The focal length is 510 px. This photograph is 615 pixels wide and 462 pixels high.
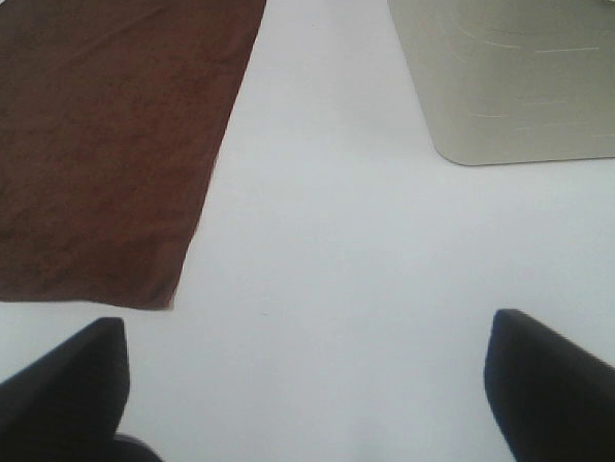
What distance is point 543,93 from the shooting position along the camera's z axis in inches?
16.26

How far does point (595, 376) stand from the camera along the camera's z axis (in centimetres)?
8.8

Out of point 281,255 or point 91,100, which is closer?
point 281,255

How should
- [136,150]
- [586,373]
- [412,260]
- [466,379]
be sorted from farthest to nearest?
[136,150]
[412,260]
[466,379]
[586,373]

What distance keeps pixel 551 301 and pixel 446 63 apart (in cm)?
21.0

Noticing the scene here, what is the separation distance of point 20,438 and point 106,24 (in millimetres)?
638

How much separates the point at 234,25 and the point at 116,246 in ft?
1.103

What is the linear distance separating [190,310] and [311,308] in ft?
0.299

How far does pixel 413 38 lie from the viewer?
0.540m

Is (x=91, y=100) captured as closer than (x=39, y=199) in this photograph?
No

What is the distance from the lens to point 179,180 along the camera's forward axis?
470 millimetres

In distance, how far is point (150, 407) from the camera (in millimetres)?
348

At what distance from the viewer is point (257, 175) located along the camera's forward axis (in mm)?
476

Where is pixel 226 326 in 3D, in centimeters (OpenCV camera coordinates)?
(-6.0, 7.0, 38.4)

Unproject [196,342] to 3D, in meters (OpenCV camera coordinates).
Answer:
(-0.080, 0.081, 0.376)

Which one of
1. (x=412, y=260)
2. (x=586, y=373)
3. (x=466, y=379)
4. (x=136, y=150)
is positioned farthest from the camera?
(x=136, y=150)

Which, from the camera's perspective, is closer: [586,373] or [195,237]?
[586,373]

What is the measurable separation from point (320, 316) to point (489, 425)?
13.4 centimetres

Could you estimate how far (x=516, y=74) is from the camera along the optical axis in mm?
395

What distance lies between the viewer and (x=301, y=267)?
1.366ft

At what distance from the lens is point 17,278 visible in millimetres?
403

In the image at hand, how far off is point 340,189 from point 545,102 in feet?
0.599

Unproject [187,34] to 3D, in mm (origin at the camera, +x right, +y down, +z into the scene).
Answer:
(-142, -233, 608)
